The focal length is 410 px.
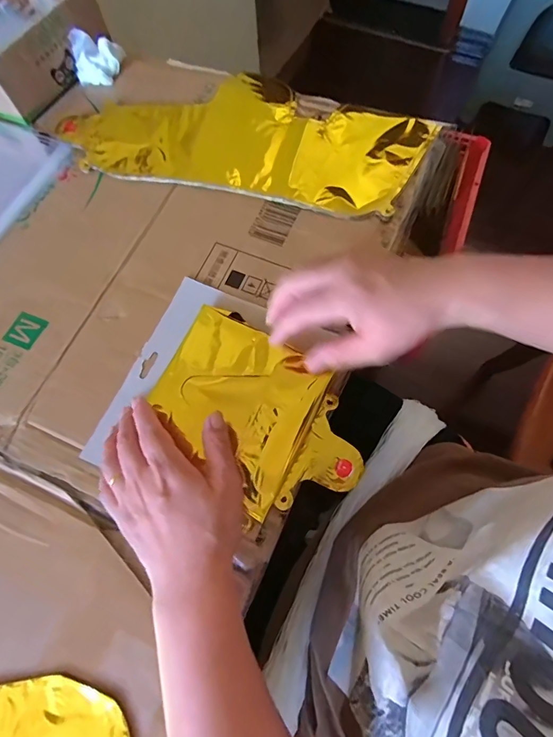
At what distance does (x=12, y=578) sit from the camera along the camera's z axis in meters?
0.313

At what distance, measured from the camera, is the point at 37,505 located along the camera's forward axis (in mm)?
333

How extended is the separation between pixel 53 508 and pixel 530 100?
6.763 feet

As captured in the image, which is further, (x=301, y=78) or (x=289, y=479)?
(x=301, y=78)

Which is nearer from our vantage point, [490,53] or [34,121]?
[34,121]

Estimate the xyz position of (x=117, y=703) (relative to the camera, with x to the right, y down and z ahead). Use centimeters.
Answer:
(-11.1, 23.4, 28.4)

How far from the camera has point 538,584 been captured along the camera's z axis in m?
0.197

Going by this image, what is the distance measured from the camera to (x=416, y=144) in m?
0.467

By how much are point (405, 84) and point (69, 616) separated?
1.966 m

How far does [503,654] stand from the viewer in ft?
0.613

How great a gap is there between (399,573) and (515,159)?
1774 mm

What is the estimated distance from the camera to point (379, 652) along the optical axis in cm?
24.8

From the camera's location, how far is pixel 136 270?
1.356ft

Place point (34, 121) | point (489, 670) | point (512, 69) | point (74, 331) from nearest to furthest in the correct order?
1. point (489, 670)
2. point (74, 331)
3. point (34, 121)
4. point (512, 69)

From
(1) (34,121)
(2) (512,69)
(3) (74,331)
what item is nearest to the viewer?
(3) (74,331)

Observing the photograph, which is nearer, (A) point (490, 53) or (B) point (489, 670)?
(B) point (489, 670)

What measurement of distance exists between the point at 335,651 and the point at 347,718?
0.055 m

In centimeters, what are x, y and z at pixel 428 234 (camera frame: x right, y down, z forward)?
(31.1, -27.5, 83.7)

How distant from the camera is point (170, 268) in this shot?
412 millimetres

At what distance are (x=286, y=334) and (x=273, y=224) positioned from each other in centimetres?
17.5

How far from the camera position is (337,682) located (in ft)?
1.045

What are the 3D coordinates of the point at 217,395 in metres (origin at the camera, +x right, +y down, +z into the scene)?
(-0.051, 0.023, 0.349)

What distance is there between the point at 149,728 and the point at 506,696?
0.779 ft
